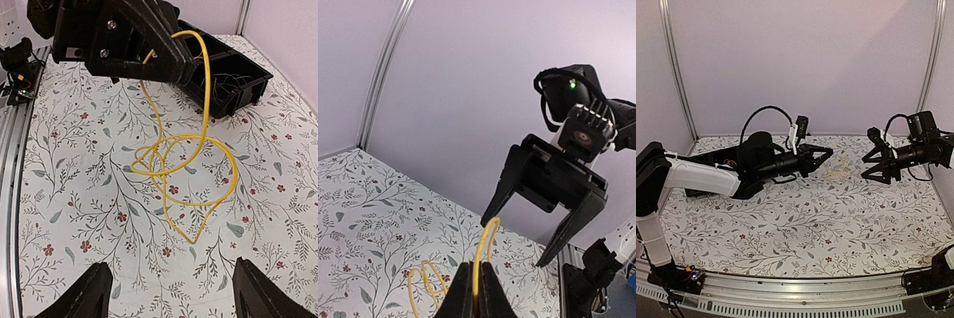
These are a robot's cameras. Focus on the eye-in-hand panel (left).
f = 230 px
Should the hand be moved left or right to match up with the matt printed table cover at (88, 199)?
Left.
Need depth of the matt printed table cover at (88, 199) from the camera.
0.35 m.
